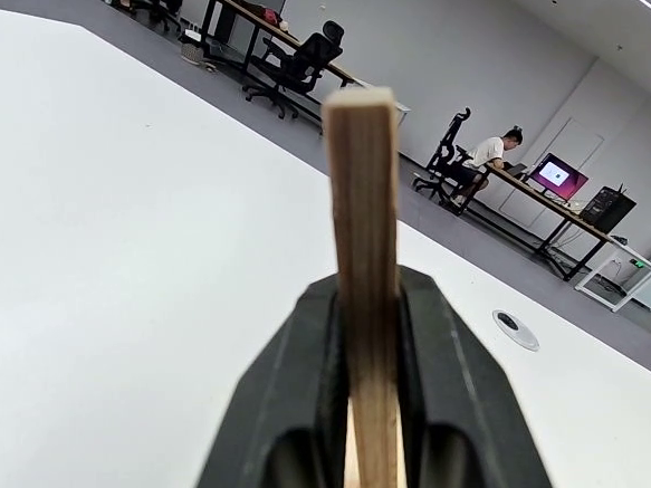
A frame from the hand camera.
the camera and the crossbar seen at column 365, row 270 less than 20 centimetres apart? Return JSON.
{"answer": true}
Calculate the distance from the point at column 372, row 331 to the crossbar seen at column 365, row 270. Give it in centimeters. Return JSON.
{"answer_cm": 1.4}
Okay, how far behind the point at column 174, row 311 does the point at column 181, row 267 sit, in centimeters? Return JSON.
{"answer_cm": 3.3}
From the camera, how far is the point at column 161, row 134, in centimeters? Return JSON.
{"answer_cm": 39.5}
